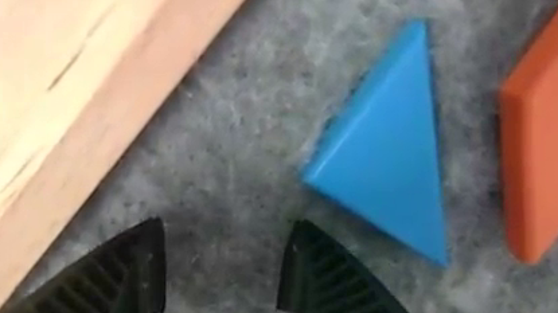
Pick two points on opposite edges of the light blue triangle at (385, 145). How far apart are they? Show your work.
Physical span ~ 2.1 cm
Endpoints: (316, 152), (436, 141)
Span in pixels = sqrt((436 - 316)**2 + (152 - 141)**2) = 121 px
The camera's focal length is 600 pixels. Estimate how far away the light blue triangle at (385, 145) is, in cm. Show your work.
Depth = focal length * physical span / span in pixels = 600 * 2.1 / 121 = 10.4 cm
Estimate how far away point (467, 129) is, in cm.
11.5
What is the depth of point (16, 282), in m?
0.110
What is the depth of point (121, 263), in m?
0.104
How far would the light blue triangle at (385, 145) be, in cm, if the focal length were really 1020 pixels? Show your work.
Depth = focal length * physical span / span in pixels = 1020 * 2.1 / 121 = 17.7 cm
